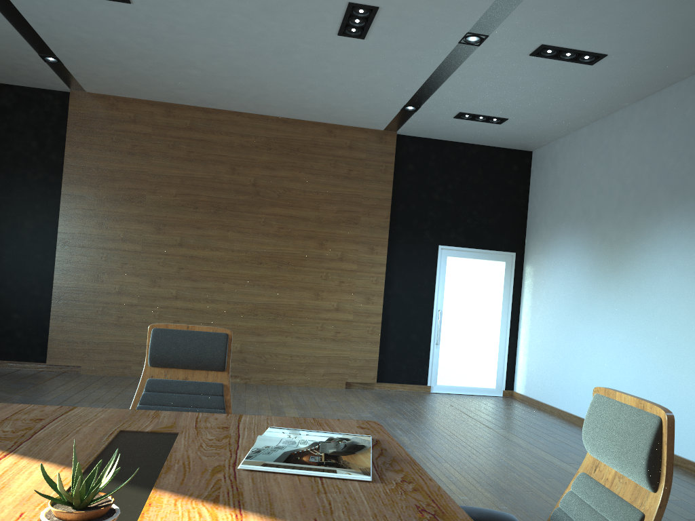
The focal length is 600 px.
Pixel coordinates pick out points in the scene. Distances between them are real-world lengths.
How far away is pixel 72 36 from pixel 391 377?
19.0ft

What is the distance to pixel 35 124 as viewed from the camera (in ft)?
26.0

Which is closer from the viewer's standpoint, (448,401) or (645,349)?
(645,349)

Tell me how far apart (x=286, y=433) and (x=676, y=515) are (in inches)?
132

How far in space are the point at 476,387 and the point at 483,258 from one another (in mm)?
1928

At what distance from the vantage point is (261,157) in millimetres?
8308

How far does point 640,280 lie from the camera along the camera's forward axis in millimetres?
6317

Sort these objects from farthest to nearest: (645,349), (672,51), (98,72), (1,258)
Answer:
(1,258)
(98,72)
(645,349)
(672,51)

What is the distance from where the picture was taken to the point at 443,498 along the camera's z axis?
163 cm

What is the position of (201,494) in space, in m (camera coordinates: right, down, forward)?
(-0.37, 0.52, 1.52)

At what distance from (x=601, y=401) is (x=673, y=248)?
4.84 m

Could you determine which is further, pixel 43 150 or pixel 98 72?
pixel 43 150

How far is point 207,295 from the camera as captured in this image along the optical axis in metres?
8.19

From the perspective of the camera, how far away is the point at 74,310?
791 cm

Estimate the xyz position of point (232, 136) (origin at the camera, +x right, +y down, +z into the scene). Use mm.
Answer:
(-1577, -2088, 8243)

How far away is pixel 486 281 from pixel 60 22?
6.30 metres

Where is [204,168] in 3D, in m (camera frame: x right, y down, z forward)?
(-1.94, -1.63, 8.18)

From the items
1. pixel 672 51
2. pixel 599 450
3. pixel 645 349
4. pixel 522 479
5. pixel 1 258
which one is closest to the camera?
pixel 599 450

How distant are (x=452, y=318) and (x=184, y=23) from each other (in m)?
5.36

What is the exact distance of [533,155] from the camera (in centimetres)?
902

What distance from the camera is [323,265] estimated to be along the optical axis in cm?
845

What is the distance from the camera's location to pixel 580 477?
177 centimetres
